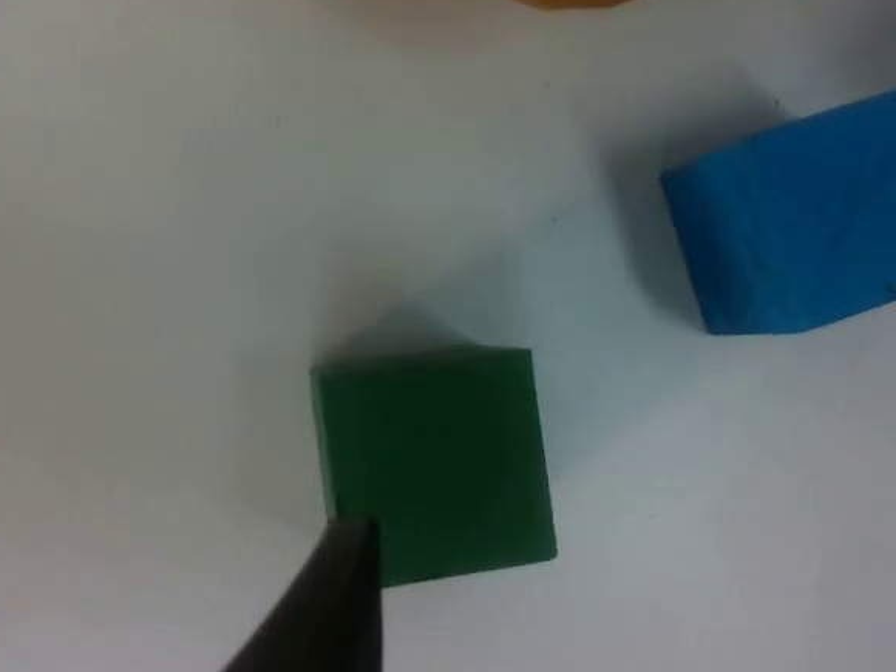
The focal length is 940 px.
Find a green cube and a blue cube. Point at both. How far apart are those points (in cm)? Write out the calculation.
Green cube: pixel (433, 456), depth ≈ 21.5 cm
Blue cube: pixel (787, 217), depth ≈ 23.0 cm
Offset across the image ≈ 10.2 cm
Depth offset = 23.0 - 21.5 = 1.5 cm
Total distance = √(offset across the image² + depth offset²) = √(10.2² + 1.5²) = 10.3 cm
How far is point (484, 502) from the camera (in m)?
0.21
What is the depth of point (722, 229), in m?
0.25
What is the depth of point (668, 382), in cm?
27.5
